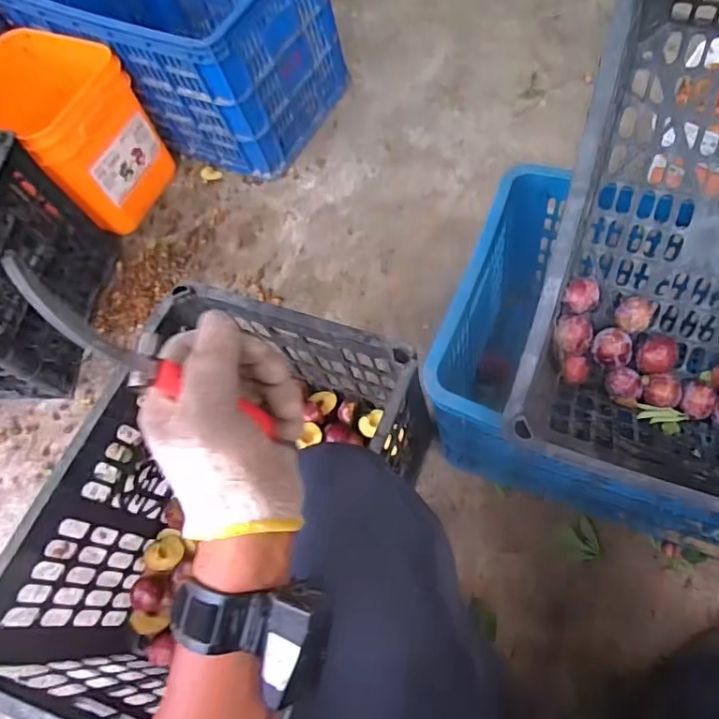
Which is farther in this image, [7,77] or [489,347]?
[7,77]

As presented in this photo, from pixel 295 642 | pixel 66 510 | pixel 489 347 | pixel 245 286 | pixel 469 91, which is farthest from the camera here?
pixel 469 91

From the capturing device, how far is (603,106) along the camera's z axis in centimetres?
43.6

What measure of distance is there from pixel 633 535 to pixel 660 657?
0.573 feet

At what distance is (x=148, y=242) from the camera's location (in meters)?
1.194

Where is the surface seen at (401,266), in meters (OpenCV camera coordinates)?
(0.092, -0.178, 1.063)

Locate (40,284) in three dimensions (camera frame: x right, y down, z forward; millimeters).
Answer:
(-528, -124, 1048)

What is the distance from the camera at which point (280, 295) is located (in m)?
1.080

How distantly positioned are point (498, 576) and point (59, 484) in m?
0.589

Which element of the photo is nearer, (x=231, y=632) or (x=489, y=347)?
(x=231, y=632)

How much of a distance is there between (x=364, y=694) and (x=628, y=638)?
54.6cm

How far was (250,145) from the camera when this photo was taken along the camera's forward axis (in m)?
1.141

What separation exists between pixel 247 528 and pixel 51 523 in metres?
0.467

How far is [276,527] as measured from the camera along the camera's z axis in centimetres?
32.9

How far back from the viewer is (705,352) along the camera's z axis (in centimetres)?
64.5

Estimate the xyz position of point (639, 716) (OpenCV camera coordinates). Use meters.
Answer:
(0.400, 0.511, 0.693)

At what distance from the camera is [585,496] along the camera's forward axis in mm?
785

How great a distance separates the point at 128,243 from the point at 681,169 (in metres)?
1.021

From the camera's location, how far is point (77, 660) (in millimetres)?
738

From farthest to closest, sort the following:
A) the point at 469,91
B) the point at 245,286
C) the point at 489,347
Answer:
the point at 469,91 > the point at 245,286 > the point at 489,347

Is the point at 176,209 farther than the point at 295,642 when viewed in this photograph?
Yes

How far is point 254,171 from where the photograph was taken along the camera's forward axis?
1.211 m

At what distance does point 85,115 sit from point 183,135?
0.216m
